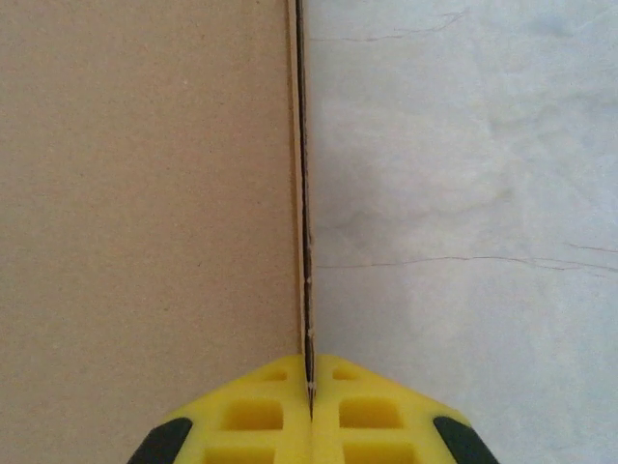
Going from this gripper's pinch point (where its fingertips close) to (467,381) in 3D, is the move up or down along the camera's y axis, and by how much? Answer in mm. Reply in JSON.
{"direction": "down", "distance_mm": 18}

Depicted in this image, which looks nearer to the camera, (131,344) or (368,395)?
(368,395)

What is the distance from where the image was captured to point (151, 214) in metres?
0.12

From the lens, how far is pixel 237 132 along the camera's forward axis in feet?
0.40

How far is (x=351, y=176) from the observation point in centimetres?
12.9

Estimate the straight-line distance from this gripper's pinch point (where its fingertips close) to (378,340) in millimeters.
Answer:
50

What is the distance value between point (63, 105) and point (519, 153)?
0.15 m

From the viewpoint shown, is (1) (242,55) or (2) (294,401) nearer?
(2) (294,401)

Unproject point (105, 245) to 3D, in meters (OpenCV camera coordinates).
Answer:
(-0.068, 0.004, 0.130)

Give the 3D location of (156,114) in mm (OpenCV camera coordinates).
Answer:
(-49, -39, 125)

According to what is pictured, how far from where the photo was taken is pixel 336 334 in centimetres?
13.7

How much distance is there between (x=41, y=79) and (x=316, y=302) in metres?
0.12

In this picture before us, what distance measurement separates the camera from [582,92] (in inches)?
4.73

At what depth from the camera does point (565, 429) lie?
13.5 centimetres

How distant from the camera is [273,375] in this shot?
0.08m

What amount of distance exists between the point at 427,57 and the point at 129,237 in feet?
0.38

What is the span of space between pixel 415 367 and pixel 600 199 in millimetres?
84

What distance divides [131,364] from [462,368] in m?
0.12

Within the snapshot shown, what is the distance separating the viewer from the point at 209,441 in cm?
5.8

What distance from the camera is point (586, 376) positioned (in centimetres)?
13.2

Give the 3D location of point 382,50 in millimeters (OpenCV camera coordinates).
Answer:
(26, -60, 123)

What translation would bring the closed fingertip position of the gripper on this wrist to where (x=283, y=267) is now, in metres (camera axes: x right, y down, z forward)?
(-0.008, -0.024, 0.030)

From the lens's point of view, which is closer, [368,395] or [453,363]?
[368,395]

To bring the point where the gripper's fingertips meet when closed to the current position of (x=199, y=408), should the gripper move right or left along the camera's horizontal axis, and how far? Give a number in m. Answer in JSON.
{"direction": "left", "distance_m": 0.020}

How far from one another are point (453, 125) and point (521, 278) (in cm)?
5.7
